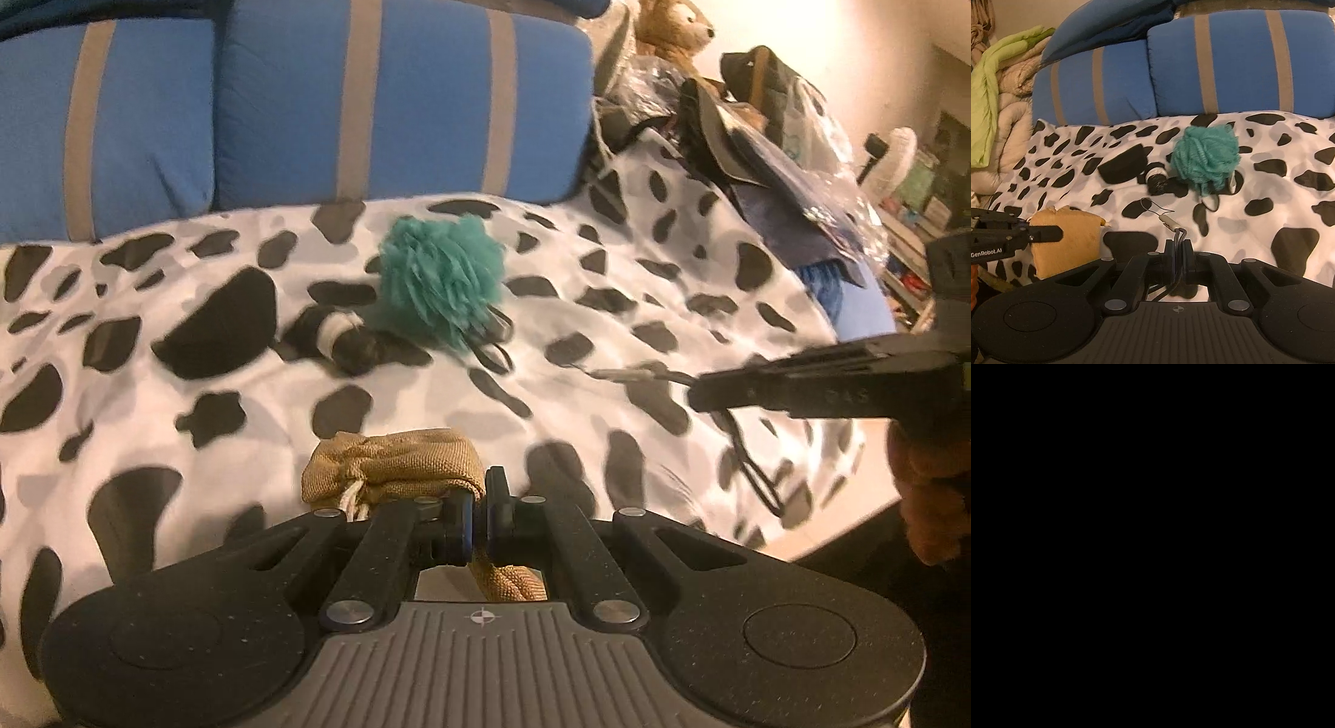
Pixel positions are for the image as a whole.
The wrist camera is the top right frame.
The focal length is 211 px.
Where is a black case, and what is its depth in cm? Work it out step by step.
Position in the image: (1122, 163)
Edge pixels: (1103, 179), (1148, 153)
Apparent size = √((1148 − 1103)² + (179 − 153)²) = 52 px
True size ≈ 12.6 cm
Depth = focal length × true size / apparent size = 211 × 12.6 / 52 = 51.1 cm
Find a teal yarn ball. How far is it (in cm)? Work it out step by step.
Position in the image: (1207, 160)
Edge pixels: (1180, 139), (1233, 171)
Apparent size = √((1233 − 1180)² + (171 − 139)²) = 62 px
True size ≈ 11.2 cm
Depth = focal length × true size / apparent size = 211 × 11.2 / 62 = 38.1 cm
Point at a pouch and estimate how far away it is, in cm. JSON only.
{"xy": [1068, 241], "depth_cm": 22.2}
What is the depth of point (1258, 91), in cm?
49.9
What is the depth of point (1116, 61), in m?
0.591
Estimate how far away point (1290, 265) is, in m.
0.241
